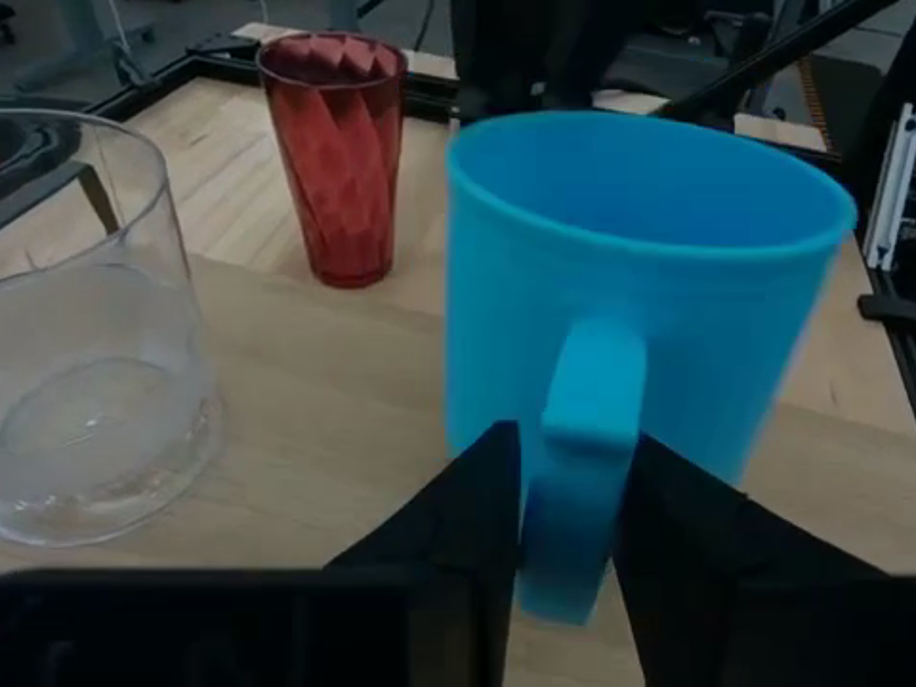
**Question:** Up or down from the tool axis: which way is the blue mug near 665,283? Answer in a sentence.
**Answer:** For pointing at the blue mug near 665,283, the required vertical shift in the end effector's frame is up.

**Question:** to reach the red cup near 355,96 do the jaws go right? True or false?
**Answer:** false

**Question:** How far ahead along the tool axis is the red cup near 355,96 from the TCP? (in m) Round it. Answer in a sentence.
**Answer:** The axial distance from the jaws to the red cup near 355,96 is 0.30 m.

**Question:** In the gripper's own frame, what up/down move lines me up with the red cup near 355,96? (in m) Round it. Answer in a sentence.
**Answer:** The up/down offset of the red cup near 355,96 from the tool axis, in the gripper's own frame, is 0.07 m up.

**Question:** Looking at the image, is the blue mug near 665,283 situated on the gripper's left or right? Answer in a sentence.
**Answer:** In the photo, the blue mug near 665,283 is found to the right of the gripper.

